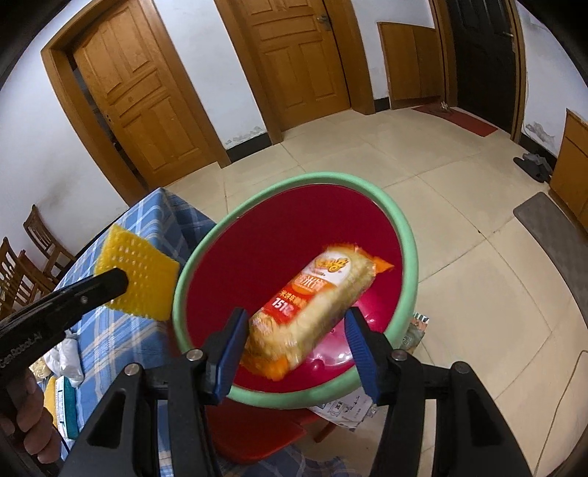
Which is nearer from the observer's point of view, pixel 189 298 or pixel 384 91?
pixel 189 298

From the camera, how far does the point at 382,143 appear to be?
50.21 inches

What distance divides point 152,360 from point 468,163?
5.103 feet

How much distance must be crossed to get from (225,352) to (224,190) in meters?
1.47

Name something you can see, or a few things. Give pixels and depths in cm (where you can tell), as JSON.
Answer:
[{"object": "orange snack packet", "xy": [315, 300], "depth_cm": 11.0}, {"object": "red stool", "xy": [257, 436]}, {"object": "yellow foam net", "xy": [146, 271]}]

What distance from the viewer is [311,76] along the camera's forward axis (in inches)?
58.63

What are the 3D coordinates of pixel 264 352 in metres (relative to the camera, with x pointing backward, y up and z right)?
(-0.103, -0.048, -0.015)

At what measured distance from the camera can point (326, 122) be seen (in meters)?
1.69

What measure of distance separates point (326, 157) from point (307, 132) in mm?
503

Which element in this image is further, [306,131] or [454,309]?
[306,131]

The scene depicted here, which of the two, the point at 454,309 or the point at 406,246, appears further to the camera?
the point at 454,309

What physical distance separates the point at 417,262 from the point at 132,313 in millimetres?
219

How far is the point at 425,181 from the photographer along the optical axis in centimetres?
96.4

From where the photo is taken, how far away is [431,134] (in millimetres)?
1242

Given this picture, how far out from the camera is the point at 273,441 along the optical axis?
0.20 meters

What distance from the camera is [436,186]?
92.2 centimetres

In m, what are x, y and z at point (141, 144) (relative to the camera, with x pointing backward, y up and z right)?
(-1.472, 0.980, -1.353)

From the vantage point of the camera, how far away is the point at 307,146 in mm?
1468
